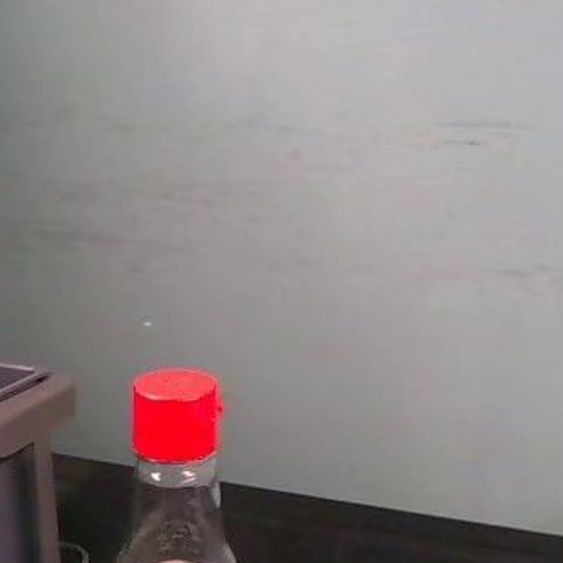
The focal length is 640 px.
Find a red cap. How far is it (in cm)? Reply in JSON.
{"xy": [178, 408], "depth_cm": 19.8}
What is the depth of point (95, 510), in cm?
47.5
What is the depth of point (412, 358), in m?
0.740
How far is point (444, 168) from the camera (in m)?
0.665
